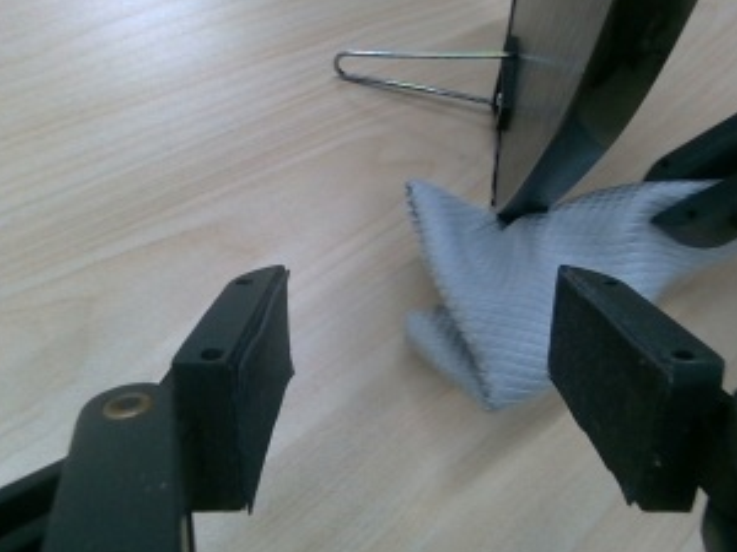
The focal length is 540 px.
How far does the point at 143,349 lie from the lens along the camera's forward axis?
0.526ft

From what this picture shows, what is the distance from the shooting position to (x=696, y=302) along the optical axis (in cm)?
20.7

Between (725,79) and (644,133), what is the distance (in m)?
0.081

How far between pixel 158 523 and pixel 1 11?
24.6 centimetres

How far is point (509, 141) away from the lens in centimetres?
19.3

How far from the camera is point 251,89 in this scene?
0.714 feet

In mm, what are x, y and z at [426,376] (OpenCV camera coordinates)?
(19, 33, 172)

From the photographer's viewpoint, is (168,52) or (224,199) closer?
(224,199)

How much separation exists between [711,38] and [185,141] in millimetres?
296

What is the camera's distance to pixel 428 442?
0.162 m

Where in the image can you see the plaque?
(573, 77)

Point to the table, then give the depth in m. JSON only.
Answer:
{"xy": [70, 138], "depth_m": 0.191}

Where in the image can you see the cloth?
[517,285]

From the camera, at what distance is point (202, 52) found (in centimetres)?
22.2

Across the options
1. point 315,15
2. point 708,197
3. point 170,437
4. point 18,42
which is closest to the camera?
point 170,437

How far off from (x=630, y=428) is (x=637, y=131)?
216 millimetres

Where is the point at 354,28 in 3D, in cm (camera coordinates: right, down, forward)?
(-0.6, -11.6, 24.8)

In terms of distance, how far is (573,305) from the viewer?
0.092 meters

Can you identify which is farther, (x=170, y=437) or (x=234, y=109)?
(x=234, y=109)

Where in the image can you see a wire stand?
(413,74)

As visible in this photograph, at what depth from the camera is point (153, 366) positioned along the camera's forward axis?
0.158 m
